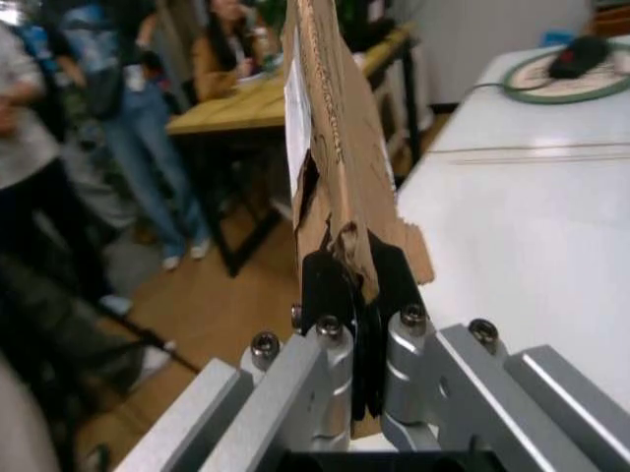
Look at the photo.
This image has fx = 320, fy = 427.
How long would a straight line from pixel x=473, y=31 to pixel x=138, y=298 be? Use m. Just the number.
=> 2.68
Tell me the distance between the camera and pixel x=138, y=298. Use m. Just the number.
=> 2.10
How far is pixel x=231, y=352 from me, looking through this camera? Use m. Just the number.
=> 1.53
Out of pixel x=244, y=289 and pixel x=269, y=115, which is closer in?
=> pixel x=269, y=115
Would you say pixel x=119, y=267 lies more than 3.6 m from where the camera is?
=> No
